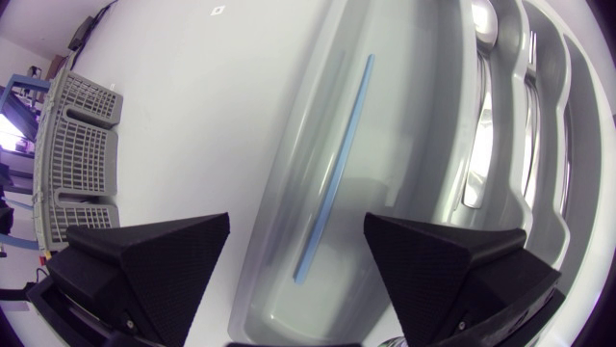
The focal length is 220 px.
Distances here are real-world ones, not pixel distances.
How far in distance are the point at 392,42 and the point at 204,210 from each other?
0.21 m

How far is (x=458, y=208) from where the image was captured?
0.12m

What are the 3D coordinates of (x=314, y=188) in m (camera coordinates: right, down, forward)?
(0.010, 0.017, 0.145)

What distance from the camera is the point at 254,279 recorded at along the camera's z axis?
11.1 centimetres

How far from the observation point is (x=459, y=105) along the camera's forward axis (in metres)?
0.09

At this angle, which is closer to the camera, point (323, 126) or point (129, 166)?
point (323, 126)

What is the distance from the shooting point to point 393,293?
70 mm

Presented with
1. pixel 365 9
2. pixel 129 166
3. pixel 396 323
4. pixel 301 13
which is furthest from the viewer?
pixel 129 166

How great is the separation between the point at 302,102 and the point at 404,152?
0.08 metres

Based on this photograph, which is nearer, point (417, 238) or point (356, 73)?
point (417, 238)

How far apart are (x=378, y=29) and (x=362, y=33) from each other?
0.74 inches

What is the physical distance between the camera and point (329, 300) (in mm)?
134

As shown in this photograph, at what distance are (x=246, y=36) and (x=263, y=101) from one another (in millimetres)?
82

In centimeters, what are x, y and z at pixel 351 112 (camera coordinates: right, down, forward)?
(3.7, -3.5, 14.9)

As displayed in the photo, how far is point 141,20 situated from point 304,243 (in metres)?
0.47

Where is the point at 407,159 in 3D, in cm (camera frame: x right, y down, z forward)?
(7.3, -0.2, 13.5)

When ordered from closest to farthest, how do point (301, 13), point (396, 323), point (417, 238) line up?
point (417, 238), point (396, 323), point (301, 13)

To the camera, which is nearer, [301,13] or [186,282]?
[186,282]

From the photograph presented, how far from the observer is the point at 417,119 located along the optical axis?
13.7 centimetres

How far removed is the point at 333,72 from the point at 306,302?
0.515 ft

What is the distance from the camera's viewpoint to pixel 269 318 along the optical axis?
0.14m

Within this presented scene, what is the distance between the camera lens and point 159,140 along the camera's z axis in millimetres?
198

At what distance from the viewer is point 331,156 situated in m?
0.15
